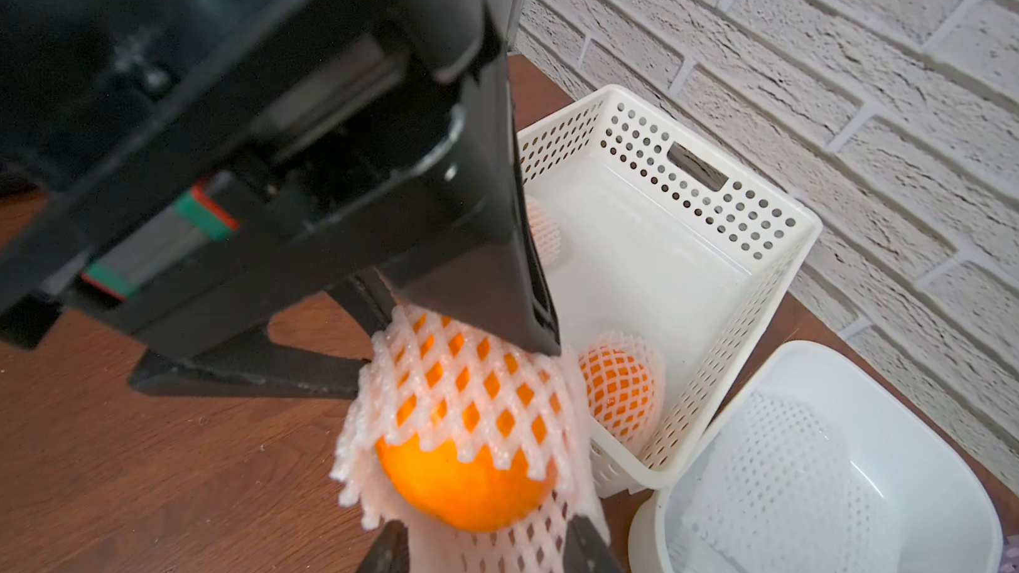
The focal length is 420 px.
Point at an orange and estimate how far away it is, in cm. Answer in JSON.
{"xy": [463, 487], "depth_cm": 9.7}
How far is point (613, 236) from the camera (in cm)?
44.3
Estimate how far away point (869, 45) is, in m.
0.37
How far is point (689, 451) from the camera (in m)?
0.25
